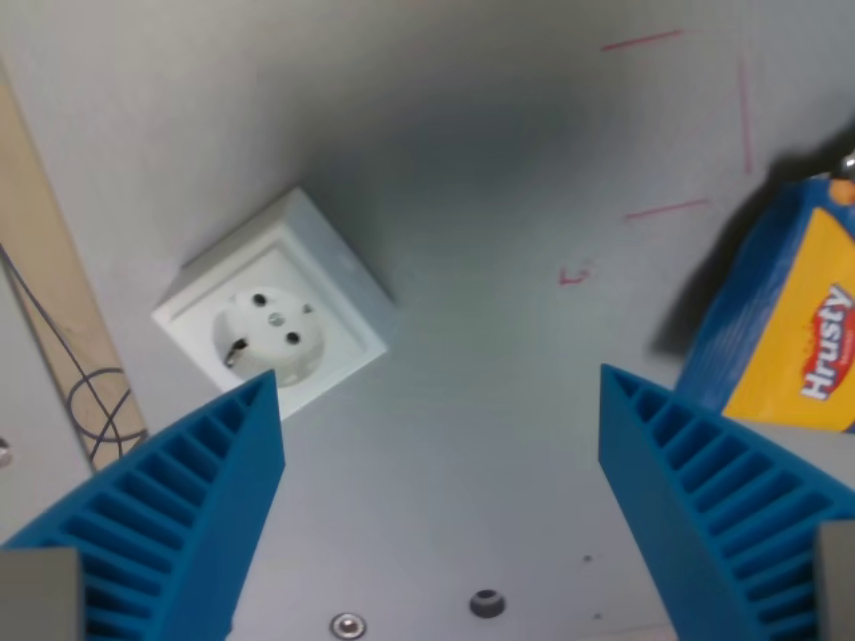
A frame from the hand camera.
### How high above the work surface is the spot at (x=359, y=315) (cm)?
4.8 centimetres

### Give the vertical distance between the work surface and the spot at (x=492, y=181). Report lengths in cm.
0.0 centimetres

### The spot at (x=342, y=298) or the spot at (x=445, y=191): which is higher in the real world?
the spot at (x=342, y=298)

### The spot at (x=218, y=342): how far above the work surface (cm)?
4.7 centimetres

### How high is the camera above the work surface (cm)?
31.5 centimetres

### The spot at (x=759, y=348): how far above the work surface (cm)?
3.8 centimetres

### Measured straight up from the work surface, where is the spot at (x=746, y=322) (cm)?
3.6 centimetres

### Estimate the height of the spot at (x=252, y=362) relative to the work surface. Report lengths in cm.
4.0 centimetres

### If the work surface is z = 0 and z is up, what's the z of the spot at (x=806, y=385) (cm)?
3.5 centimetres

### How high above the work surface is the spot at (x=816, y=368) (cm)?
3.4 centimetres

